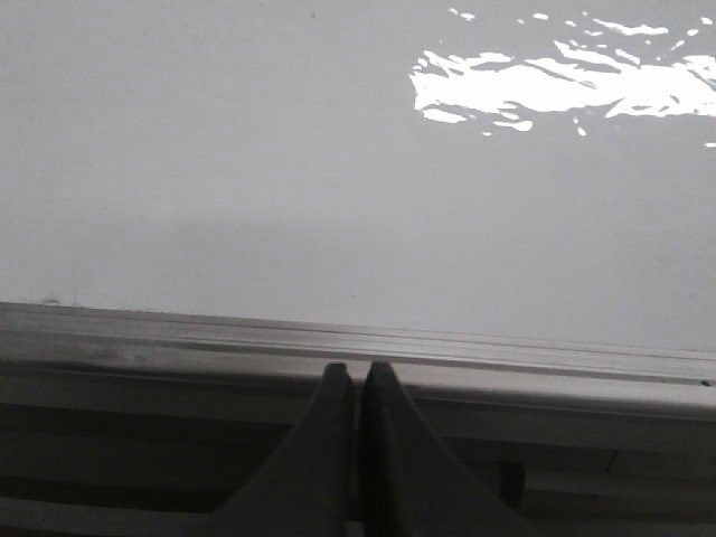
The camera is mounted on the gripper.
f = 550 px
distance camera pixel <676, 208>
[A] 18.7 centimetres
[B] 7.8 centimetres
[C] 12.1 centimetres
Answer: [A]
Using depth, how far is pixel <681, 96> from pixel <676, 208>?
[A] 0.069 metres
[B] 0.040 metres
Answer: [B]
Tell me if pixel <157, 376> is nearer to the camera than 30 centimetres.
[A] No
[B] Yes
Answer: [B]
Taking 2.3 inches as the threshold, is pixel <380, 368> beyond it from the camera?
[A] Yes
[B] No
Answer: [A]
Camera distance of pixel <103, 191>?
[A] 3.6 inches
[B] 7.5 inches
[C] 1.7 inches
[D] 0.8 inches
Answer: [B]
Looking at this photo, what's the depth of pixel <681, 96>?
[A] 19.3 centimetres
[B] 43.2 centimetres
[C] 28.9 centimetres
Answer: [A]
